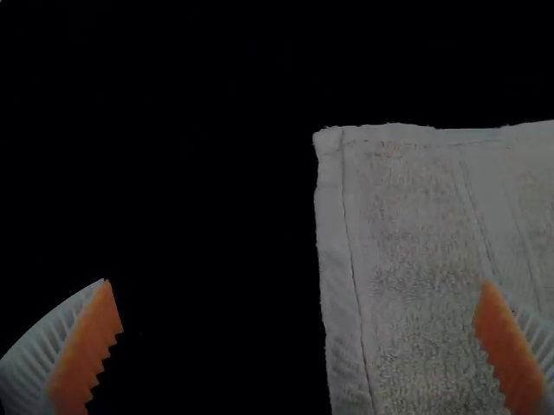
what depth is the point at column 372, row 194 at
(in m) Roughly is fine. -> 0.19m
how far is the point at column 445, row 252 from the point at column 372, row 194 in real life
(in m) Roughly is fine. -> 0.04m
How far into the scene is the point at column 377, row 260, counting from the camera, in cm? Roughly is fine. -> 18cm
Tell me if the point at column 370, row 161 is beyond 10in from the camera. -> no
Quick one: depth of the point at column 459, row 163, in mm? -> 197mm
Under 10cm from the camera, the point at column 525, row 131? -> no
